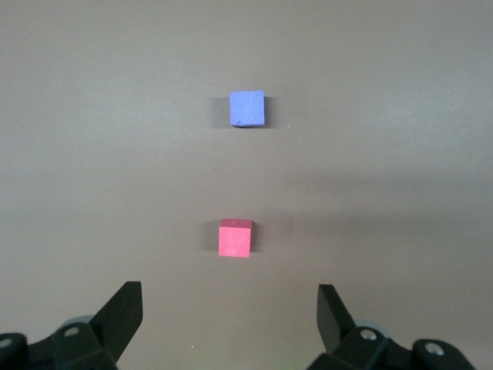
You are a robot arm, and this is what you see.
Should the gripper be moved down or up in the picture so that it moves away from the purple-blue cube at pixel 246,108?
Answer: Down.
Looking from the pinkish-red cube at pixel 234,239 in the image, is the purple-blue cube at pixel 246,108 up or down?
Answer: Up.
